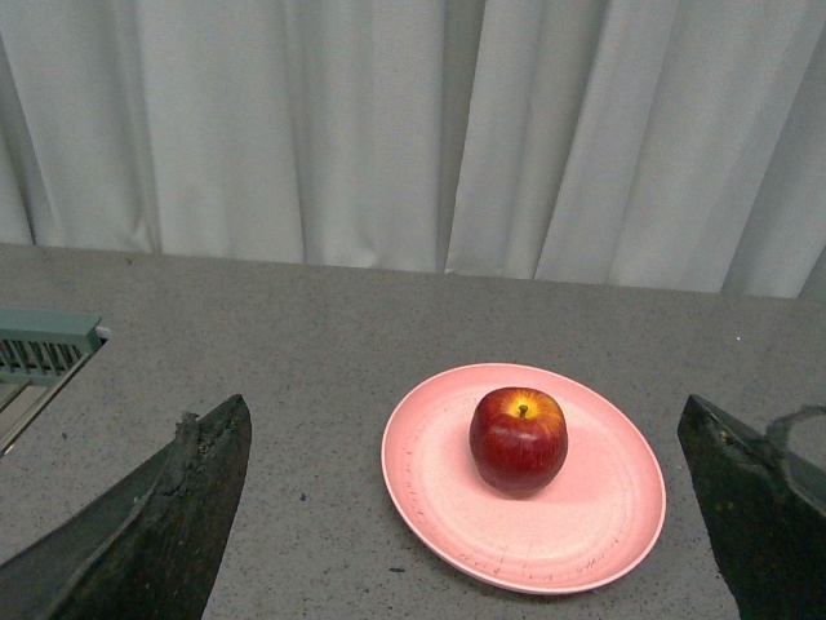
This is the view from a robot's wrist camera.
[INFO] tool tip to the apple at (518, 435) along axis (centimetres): 20.6
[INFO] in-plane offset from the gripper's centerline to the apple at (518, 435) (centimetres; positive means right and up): 6.8, -19.9
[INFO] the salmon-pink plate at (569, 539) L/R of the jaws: right
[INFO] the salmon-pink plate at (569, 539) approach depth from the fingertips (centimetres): 17.2
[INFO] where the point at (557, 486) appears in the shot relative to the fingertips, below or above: below
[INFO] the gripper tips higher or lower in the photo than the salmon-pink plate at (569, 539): higher
